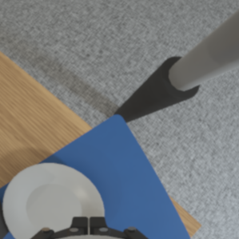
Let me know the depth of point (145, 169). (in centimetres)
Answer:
about 37.7cm
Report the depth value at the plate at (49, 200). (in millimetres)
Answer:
about 342mm
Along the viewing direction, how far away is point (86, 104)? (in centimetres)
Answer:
about 118.1cm
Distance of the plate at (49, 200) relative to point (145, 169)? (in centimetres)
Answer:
about 19.4cm
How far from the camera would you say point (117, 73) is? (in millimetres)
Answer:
about 1225mm
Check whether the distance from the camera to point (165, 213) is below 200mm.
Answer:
nope
